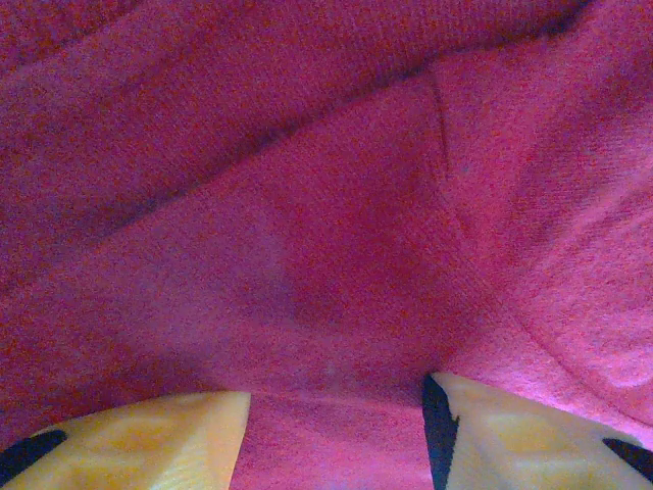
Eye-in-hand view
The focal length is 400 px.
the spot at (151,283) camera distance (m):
0.07
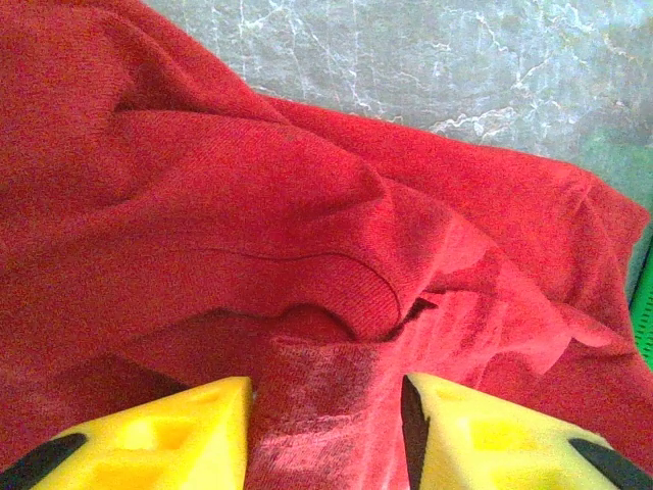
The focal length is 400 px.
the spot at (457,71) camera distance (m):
0.20
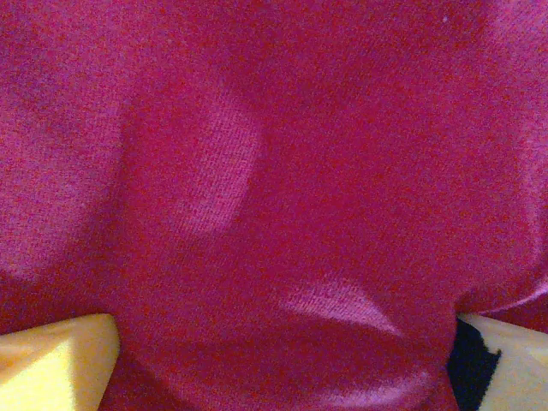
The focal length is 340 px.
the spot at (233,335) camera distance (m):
0.09
